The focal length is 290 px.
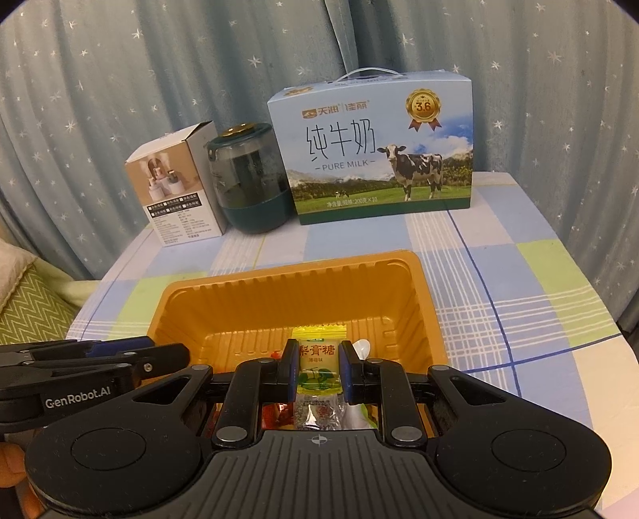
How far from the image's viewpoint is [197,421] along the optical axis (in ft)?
0.228

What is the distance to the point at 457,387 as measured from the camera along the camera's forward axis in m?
0.078

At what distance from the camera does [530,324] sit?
0.256 m

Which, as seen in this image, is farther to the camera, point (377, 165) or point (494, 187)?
point (494, 187)

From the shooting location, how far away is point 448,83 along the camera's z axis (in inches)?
11.74

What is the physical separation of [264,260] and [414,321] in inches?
9.94

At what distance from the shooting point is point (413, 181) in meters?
0.402

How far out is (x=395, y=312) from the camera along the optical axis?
28.8 cm

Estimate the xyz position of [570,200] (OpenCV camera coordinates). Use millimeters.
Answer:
(637, -192, 538)

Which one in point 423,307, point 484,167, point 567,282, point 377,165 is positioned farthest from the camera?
point 484,167

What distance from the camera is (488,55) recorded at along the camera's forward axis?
37.9cm

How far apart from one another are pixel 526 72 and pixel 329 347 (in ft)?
2.169

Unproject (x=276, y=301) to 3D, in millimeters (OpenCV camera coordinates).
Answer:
(-43, 25, 301)

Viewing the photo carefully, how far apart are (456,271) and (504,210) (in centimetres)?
17.4

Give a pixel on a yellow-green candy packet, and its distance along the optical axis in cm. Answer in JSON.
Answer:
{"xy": [318, 353], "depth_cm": 13.5}

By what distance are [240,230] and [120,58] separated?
53.7cm

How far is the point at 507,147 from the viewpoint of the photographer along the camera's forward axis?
498 mm

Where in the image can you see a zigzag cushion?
(32, 308)

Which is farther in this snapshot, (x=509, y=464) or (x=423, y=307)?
(x=423, y=307)
